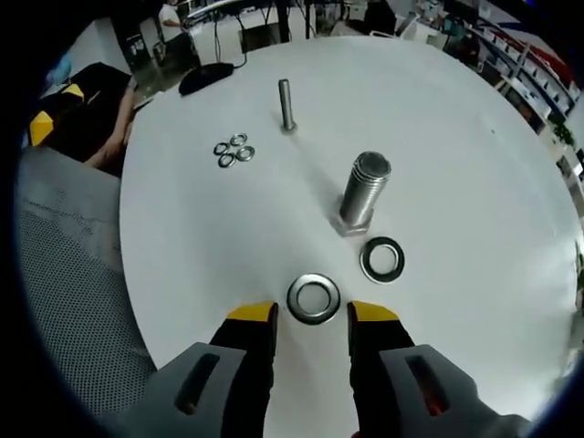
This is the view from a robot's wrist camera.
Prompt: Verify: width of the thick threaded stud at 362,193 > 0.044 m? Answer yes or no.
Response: no

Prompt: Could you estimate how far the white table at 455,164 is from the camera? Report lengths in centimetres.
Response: 17.1

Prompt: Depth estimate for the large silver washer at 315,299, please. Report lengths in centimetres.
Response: 12.4

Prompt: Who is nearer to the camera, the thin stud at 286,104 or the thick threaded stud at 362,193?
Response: thick threaded stud

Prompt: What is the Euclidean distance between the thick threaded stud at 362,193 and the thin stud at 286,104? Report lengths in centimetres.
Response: 11.9

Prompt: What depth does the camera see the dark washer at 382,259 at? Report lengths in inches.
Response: 5.3

